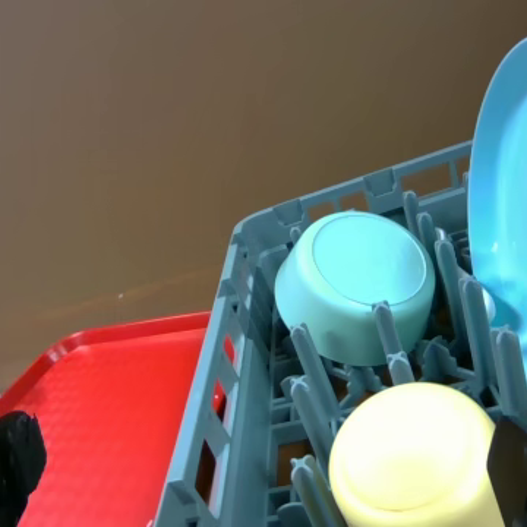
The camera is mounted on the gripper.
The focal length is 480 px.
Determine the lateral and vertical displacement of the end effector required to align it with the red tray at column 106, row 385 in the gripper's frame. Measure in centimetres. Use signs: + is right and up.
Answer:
(-16.6, -25.4)
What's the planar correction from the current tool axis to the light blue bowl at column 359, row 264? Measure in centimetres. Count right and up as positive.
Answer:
(6.5, -6.4)
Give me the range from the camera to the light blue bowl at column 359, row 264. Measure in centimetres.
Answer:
32.4
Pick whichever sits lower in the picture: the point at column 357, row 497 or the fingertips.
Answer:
the point at column 357, row 497
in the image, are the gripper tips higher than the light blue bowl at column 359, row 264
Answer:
no
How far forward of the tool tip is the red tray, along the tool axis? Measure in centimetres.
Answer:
32.6
